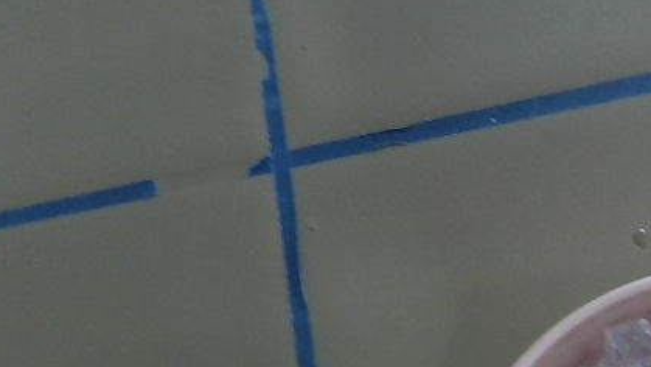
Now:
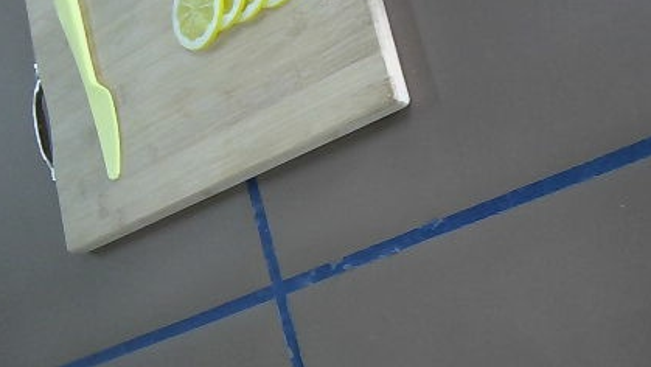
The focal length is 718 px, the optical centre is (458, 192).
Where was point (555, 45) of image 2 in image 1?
[12, 83]
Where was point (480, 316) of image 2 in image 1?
out of view
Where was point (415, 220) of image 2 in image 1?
out of view
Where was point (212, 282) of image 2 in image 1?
out of view
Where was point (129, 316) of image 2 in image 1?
out of view
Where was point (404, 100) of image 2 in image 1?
out of view
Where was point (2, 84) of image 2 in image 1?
out of view
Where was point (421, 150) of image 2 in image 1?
out of view
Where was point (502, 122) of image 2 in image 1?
out of view
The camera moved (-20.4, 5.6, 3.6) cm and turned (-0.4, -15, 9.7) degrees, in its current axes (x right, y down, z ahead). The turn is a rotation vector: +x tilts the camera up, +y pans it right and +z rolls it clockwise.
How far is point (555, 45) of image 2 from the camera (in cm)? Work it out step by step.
In image 1: (12, 83)
Lens distortion: small
Without the rotation = (12, 83) rotated by (0.4, 15, -9.7) degrees = (229, 144)
Disparity in x = 229 - 555 = -326 px
Pixels from centre = 229 - 458 = -229 px
Depth = (focal length · move right - pixels from centre · move ahead) / disparity = (718 · (-20.4) - (-229) · 3.6) / (-326) = (-14647.2 - (-824.4)) / (-326) = -13822.8 / (-326) = 42.4 cm
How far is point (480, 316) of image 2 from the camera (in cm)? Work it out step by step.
In image 1: out of view, so can't triangulate
Depth ≈ 43.3 cm
